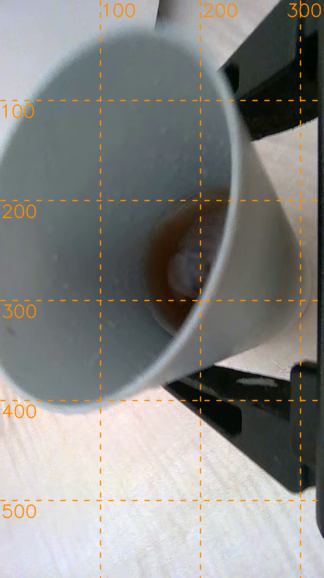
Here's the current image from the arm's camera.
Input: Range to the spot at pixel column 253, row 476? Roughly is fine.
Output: Approx. 140mm.
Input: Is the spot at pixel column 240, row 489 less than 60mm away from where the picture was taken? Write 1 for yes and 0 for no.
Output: 0
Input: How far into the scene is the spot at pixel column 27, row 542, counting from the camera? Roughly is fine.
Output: Approx. 239mm.
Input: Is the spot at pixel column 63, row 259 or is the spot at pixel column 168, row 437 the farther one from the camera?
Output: The spot at pixel column 168, row 437.
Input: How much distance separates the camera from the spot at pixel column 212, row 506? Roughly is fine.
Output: Approx. 150mm.
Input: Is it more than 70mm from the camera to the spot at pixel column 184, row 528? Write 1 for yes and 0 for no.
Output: 1
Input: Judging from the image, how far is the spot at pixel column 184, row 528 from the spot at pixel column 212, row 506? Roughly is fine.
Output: Approx. 24mm.
